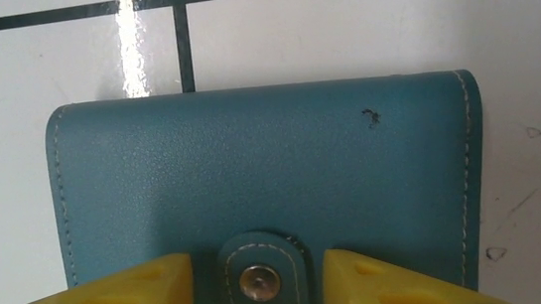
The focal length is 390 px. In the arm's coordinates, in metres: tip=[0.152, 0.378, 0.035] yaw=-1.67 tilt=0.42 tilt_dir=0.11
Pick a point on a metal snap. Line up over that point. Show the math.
Metal snap: pixel (259, 283)
Going straight down, the gripper lands at: (256, 272)
Error right in the image ~ 0.001 m
Error up in the image ~ -0.002 m
Image right, in the arm's axes = (cos(yaw), sin(yaw)) = (cos(-1.67), sin(-1.67)) = (-0.099, -0.995)
Image up, in the arm's axes = (-sin(yaw), cos(yaw)) = (0.995, -0.099)
Move = error right * image right + error up * image up = 0.001 * (-0.099, -0.995) + (-0.002) * (0.995, -0.099) = (-0.002, -0.001) m
Goal = tip + move = (0.152, 0.378) + (-0.002, -0.001) = (0.150, 0.377) m
Distance to move = sqrt((-0.002)**2 + (-0.001)**2) = 0.002 m
Already lined up (within 0.02 m)? 0.002 < 0.02, so yes
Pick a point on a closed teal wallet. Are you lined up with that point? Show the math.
Closed teal wallet: pixel (263, 173)
Going straight down, the gripper lands at: (256, 272)
Error right in the image ~ 0.003 m
Error up in the image ~ 0.024 m
Image right, in the arm's axes = (cos(yaw), sin(yaw)) = (cos(-1.67), sin(-1.67)) = (-0.099, -0.995)
Image up, in the arm's axes = (-sin(yaw), cos(yaw)) = (0.995, -0.099)
Move = error right * image right + error up * image up = 0.003 * (-0.099, -0.995) + 0.024 * (0.995, -0.099) = (0.024, -0.005) m
Goal = tip + move = (0.152, 0.378) + (0.024, -0.005) = (0.176, 0.373) m
Distance to move = sqrt(0.024**2 + (-0.005)**2) = 0.025 m
Lined up (within 0.02 m)? 0.025 >= 0.02, so no
